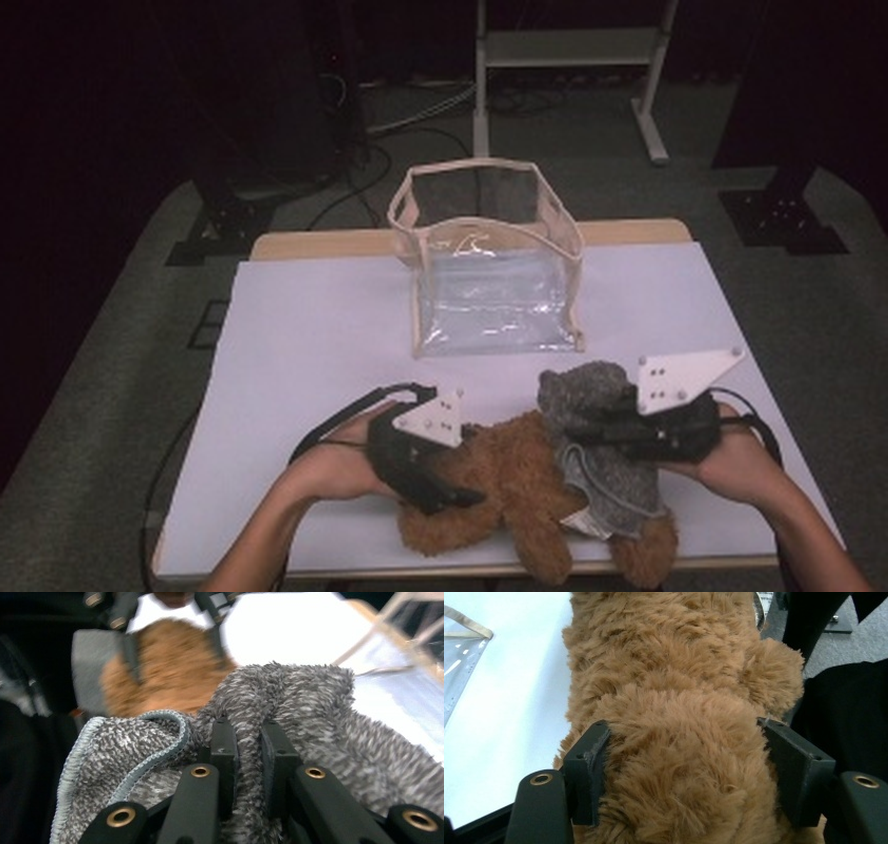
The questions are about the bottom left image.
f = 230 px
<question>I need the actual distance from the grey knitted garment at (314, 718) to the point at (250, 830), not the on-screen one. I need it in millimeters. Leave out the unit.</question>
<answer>53</answer>
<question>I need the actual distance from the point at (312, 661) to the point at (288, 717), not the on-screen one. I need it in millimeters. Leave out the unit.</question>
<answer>333</answer>
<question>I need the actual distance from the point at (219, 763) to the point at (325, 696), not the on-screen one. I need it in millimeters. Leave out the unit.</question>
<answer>65</answer>
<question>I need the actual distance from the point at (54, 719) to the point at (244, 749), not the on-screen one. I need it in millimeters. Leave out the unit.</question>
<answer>395</answer>
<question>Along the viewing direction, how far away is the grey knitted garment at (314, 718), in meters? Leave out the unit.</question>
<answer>0.097</answer>
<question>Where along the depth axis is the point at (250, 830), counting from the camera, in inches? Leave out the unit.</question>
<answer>2.8</answer>
